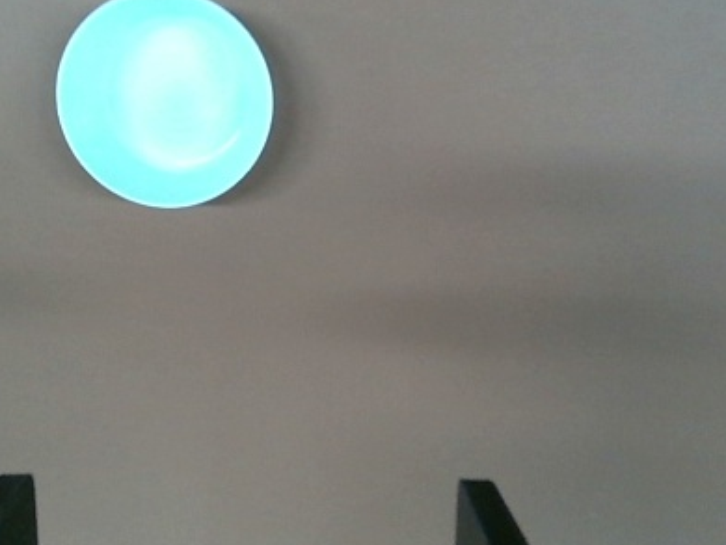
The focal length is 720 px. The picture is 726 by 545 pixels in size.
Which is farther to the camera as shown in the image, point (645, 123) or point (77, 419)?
point (77, 419)

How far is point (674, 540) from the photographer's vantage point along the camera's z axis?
543mm

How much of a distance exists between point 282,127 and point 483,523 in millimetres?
337

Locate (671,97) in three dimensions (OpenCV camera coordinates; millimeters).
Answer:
(185, -106, 444)

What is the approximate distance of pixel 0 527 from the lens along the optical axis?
0.424 ft

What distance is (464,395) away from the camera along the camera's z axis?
1.632 ft

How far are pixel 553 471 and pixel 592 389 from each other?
6.6 centimetres

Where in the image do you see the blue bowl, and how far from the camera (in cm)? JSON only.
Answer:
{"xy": [166, 95], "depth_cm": 41.6}

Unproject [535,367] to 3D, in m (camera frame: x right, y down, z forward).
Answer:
(0.113, 0.063, 0.495)

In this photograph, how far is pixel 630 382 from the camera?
50.2cm

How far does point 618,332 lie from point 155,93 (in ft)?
1.09

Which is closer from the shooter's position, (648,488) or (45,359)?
(45,359)

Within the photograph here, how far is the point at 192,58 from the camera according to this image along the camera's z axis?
41.0cm

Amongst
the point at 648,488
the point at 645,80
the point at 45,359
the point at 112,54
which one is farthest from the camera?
the point at 648,488

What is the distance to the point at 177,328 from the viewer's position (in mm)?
470

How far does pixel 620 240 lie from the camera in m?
0.47

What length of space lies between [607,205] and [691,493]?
222mm

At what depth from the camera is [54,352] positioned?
0.47 metres
